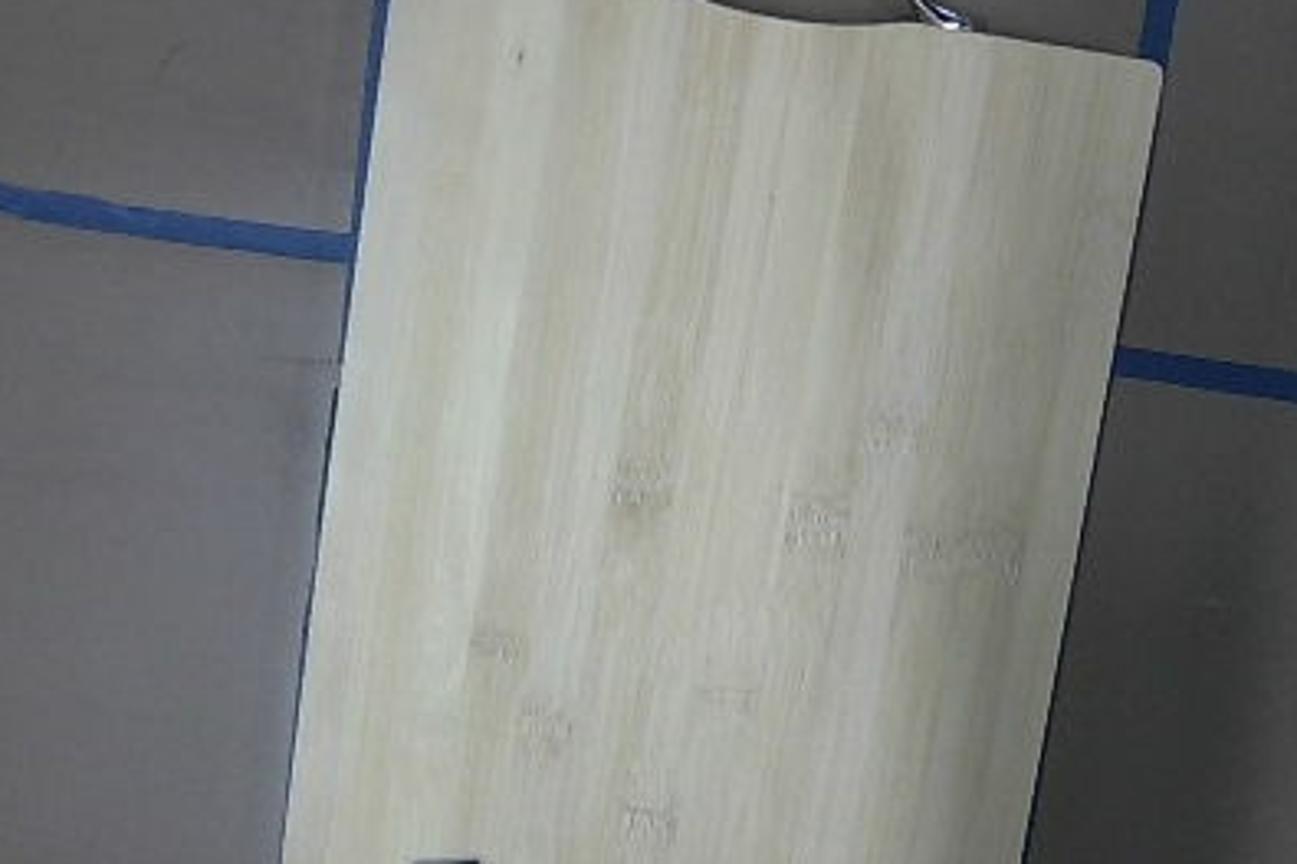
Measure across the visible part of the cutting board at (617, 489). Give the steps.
Actual size ≈ 24.3 cm
Endpoints: (332, 443), (1071, 563)
Size in the image = √((1071 − 332)² + (563 − 443)²) = 749 px
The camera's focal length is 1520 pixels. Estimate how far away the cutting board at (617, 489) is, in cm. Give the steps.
Depth = focal length × actual size ÷ size in the image = 1520 × 24.3 ÷ 749 = 49.3 cm
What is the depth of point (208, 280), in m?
0.500
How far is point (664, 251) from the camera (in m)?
0.486
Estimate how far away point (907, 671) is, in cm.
49.8
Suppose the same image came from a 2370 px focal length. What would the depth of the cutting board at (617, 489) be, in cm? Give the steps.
Depth = focal length × actual size ÷ size in the image = 2370 × 24.3 ÷ 749 = 76.9 cm
